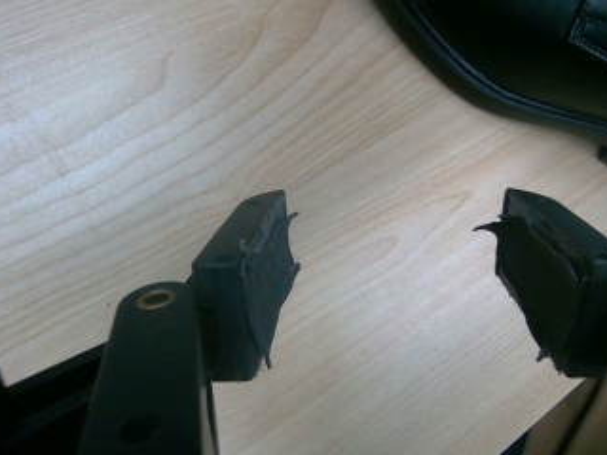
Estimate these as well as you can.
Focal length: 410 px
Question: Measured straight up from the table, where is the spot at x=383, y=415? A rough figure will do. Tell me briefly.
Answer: The spot at x=383, y=415 is 0 centimeters above the table.

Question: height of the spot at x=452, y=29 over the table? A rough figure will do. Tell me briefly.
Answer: The spot at x=452, y=29 is 3 centimeters above the table.

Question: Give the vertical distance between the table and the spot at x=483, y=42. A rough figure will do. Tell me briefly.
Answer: Relative to the table, the height of the spot at x=483, y=42 is 4 centimeters.

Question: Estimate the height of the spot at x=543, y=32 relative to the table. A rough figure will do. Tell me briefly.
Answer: Relative to the table, the height of the spot at x=543, y=32 is 5 centimeters.

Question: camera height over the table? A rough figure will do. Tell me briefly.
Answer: The lens's height over the table is 20 centimeters.

